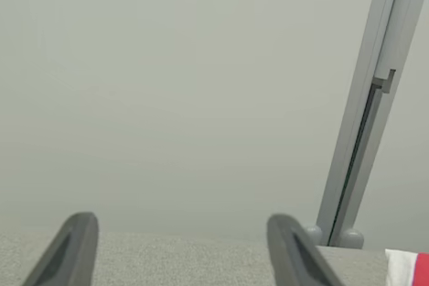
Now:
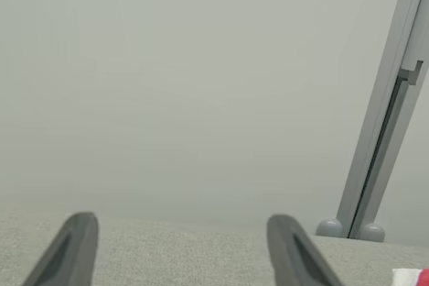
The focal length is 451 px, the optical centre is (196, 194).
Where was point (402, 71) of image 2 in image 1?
[375, 79]
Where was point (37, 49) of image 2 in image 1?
[15, 63]
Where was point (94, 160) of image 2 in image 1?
[74, 172]
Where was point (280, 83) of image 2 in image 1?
[257, 93]
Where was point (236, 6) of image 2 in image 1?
[212, 18]
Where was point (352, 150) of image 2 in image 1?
[330, 158]
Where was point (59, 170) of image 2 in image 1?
[39, 183]
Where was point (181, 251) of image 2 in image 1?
[157, 263]
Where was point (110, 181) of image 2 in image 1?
[90, 192]
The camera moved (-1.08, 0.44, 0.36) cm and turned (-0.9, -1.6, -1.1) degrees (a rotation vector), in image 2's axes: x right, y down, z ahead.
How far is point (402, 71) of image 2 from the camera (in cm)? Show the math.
In image 1: (375, 79)
Lens distortion: small
Without the rotation = (375, 79) rotated by (0.9, 1.6, 1.1) degrees = (393, 74)
Shift in x = 393 − 402 = -9 px, too small to triangulate
Depth ≈ 65.3 cm
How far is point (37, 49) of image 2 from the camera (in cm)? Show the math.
In image 1: (15, 63)
Lens distortion: small
Without the rotation = (15, 63) rotated by (0.9, 1.6, 1.1) degrees = (31, 53)
Shift in x = 31 − 37 = -6 px, too small to triangulate
Depth ≈ 65.0 cm
